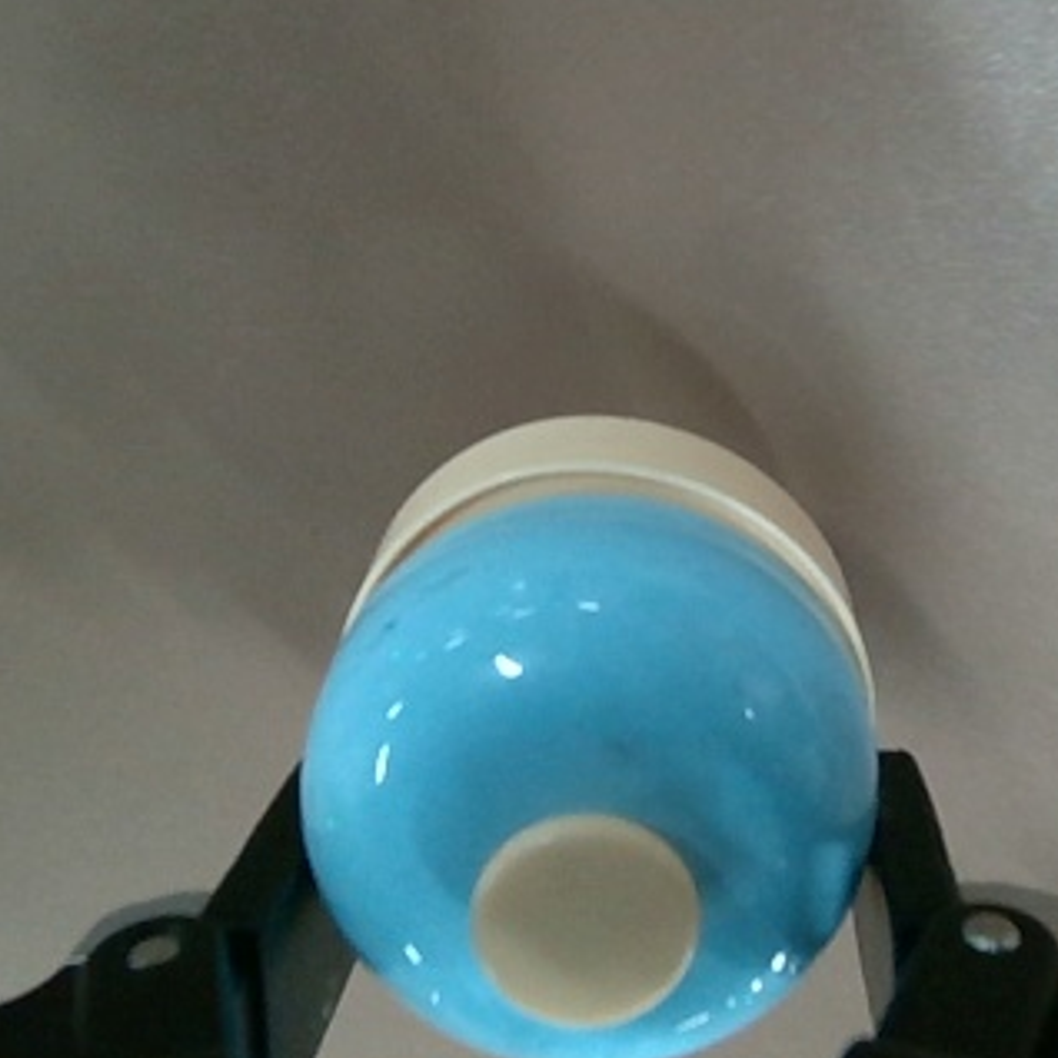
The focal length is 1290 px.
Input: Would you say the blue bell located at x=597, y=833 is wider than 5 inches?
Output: no
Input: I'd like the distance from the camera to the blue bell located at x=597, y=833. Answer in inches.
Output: 4.4
